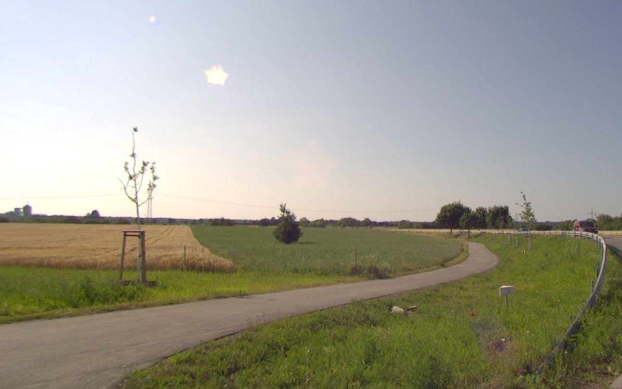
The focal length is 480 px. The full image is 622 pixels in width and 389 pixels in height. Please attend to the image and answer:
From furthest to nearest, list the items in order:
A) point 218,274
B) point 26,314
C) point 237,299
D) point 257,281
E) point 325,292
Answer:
1. point 218,274
2. point 257,281
3. point 325,292
4. point 237,299
5. point 26,314

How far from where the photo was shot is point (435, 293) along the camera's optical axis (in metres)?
14.3

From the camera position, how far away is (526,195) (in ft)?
155

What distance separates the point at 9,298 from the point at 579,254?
19.7 meters

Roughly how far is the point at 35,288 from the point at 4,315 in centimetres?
362

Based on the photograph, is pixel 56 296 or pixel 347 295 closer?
pixel 56 296

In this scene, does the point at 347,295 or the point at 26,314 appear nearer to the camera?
the point at 26,314

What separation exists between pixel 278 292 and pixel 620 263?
37.0 feet

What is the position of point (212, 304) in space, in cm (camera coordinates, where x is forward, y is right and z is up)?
(1141, -229, -249)

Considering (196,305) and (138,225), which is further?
(138,225)

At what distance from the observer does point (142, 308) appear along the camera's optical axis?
35.7ft

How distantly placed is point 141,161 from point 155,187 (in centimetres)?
94

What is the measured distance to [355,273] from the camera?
21.7 meters

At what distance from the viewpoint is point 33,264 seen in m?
24.0

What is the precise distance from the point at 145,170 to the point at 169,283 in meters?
3.69

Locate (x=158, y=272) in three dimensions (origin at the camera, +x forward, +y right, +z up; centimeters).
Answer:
(1850, -566, -283)

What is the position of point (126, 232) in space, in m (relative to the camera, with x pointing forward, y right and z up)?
(16.27, -5.95, -1.20)

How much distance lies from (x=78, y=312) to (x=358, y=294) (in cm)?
676

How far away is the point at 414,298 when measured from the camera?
43.0 feet

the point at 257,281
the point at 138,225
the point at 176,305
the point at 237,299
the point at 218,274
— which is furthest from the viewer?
the point at 218,274

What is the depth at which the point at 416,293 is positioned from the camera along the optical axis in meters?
14.0

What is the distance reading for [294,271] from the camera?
70.9 feet

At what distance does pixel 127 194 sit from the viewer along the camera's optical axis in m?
16.3
